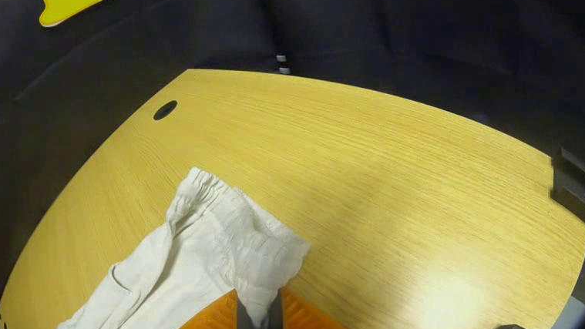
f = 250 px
<question>Which lies at a shorter distance from the camera: pixel [384, 273] or the gathered elastic waist at [240, 226]?</question>
<answer>That would be pixel [384, 273].</answer>
<question>Which lies at a shorter distance from the camera: pixel [439, 49] or pixel [199, 226]?</question>
<answer>That would be pixel [199, 226].</answer>
<question>Which lies at a shorter distance from the camera: pixel [441, 104] or pixel [370, 206]?</question>
<answer>That would be pixel [370, 206].</answer>
<question>Which lies at a shorter distance from the camera: pixel [341, 186] or pixel [130, 112]?</question>
<answer>That would be pixel [341, 186].</answer>
<question>What distance is there between the gathered elastic waist at [240, 226] and pixel [130, 112]?</question>
<answer>Estimated: 48.7 centimeters.</answer>
<question>What is the distance between pixel [441, 104] and pixel [370, 206], measured point to point?</question>
<answer>Looks like 44.6 centimeters.</answer>
